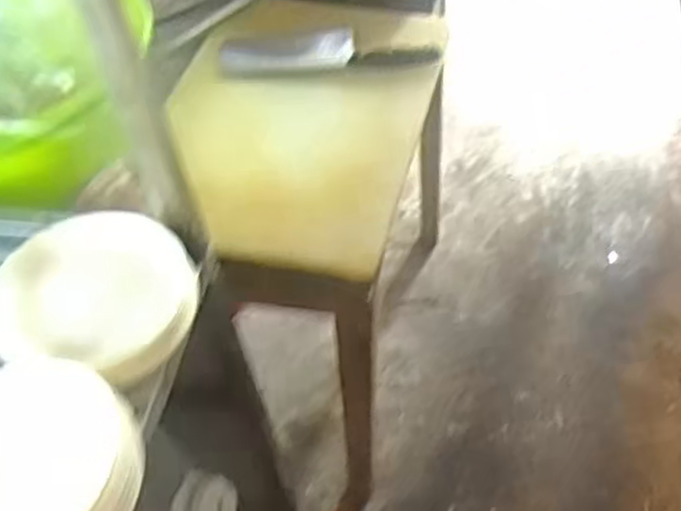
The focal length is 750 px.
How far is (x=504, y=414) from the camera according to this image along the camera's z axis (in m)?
1.482

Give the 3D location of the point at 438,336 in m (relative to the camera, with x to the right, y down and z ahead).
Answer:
(0.217, 0.178, 1.616)

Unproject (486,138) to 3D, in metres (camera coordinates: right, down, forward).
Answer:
(0.393, -0.309, 1.993)

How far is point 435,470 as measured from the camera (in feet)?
4.695

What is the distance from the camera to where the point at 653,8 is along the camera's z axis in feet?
8.055

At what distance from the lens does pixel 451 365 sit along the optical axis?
1.557 metres

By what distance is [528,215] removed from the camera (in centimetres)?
183.2

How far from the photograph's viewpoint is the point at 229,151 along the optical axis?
0.966m

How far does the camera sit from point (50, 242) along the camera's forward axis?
2.411 ft

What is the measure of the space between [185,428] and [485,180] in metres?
1.142

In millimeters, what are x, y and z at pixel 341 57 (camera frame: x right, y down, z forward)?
(5, -277, 1087)

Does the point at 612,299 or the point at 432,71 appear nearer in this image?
the point at 432,71

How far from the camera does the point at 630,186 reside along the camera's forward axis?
1.872m

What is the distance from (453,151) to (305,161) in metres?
1.095

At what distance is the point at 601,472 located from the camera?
1.387 m

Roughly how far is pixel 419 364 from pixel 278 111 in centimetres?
73.2

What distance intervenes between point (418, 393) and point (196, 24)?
819mm

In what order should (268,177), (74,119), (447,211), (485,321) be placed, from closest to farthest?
(74,119)
(268,177)
(485,321)
(447,211)

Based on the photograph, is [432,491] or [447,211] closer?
[432,491]

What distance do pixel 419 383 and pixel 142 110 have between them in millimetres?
1010

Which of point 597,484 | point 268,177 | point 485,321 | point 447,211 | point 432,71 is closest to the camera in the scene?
point 268,177

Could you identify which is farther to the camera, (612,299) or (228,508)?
(612,299)

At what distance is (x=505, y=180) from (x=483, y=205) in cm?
10.8
